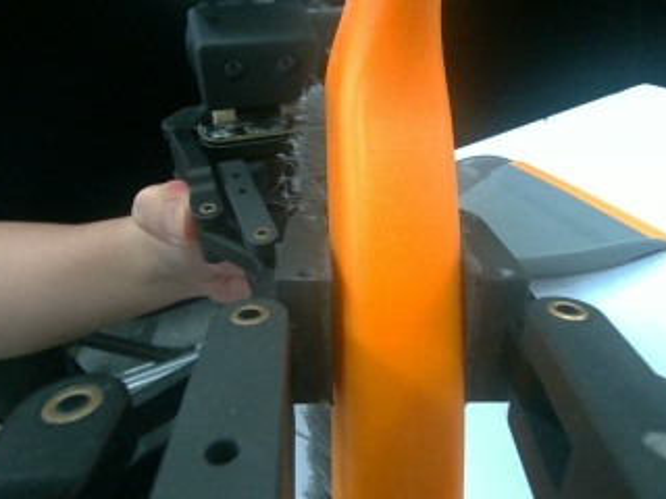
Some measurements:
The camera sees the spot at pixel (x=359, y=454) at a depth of 7.8 cm.
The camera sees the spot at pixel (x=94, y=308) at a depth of 30.7 cm.
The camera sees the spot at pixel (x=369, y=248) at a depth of 7.5 cm.
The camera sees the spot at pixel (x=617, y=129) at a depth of 43.2 cm.
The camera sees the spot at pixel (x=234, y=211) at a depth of 14.8 cm.
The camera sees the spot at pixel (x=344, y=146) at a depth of 7.8 cm.
